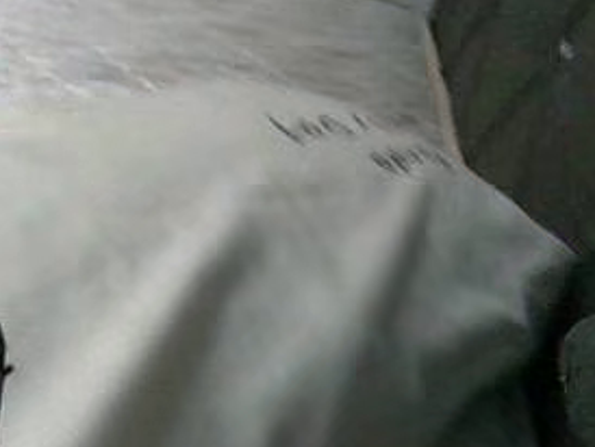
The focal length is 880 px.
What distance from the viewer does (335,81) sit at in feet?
3.396

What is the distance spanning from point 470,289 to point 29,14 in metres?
0.698

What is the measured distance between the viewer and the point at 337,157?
0.487 m

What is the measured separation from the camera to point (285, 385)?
35.1 centimetres

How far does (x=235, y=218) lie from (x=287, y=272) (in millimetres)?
33

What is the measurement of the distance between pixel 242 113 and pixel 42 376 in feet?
0.797

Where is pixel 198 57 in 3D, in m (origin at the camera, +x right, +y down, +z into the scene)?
(-0.111, -0.184, 1.001)

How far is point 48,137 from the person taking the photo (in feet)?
1.408

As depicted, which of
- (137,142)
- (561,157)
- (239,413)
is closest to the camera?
(239,413)

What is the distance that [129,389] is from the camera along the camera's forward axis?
0.300 metres

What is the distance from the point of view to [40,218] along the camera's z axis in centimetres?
36.1

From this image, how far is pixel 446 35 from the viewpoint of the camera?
3.884 feet

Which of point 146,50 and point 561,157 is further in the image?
point 146,50

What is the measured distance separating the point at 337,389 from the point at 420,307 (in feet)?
0.297

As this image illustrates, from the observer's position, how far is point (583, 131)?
622 mm

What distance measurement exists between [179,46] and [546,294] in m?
0.595

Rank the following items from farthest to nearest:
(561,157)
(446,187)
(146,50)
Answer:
(146,50)
(561,157)
(446,187)

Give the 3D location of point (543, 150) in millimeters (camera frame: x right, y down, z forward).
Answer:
(182, -53, 687)

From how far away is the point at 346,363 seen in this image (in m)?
0.377

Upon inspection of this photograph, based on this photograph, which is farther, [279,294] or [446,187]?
[446,187]

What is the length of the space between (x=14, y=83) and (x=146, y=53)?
0.184 m

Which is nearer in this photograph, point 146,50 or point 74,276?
point 74,276

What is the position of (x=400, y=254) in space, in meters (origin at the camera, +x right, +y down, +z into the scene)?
(0.050, 0.016, 0.446)
